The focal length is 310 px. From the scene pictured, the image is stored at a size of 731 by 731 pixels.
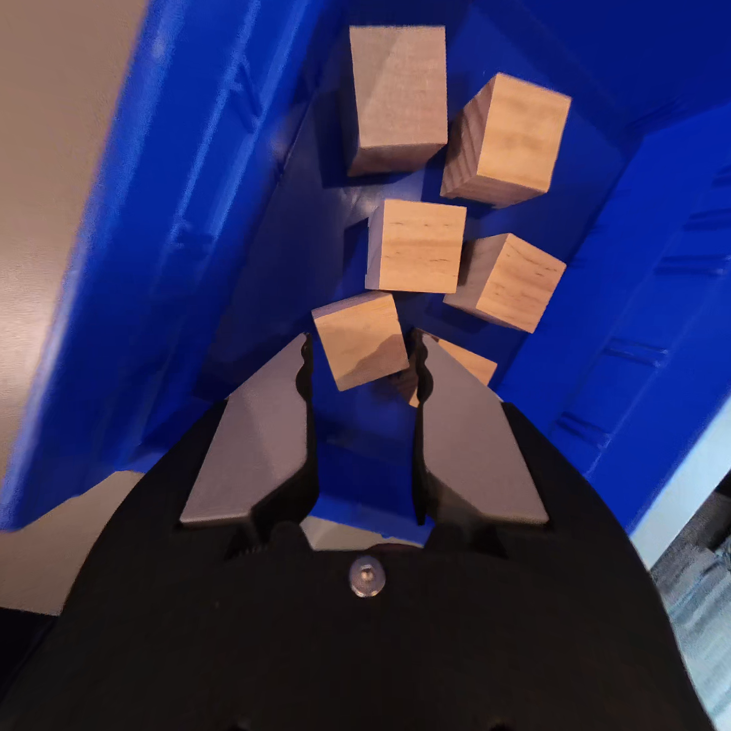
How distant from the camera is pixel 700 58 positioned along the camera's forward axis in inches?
5.64

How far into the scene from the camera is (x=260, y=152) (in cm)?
12.0

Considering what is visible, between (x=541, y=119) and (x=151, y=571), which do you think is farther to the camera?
(x=541, y=119)

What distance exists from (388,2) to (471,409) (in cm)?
19.5

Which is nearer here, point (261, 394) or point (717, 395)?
point (261, 394)

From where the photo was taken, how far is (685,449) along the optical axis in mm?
127

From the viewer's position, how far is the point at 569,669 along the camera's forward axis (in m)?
0.041

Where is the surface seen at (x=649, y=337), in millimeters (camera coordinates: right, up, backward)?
(140, 14, -151)

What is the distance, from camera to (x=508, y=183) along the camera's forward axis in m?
0.142

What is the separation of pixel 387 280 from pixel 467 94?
0.381ft

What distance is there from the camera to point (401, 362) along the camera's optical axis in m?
0.155

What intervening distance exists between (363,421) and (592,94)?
0.765ft

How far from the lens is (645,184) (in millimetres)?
179

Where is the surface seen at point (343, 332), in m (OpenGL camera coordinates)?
(-0.010, 0.016, -0.145)

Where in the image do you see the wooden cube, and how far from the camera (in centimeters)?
[356,348], 14.8 centimeters

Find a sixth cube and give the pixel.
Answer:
(470,364)

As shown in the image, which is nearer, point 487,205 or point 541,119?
point 541,119

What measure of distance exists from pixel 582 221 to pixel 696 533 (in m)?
2.351

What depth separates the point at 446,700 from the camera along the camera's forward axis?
3.8cm
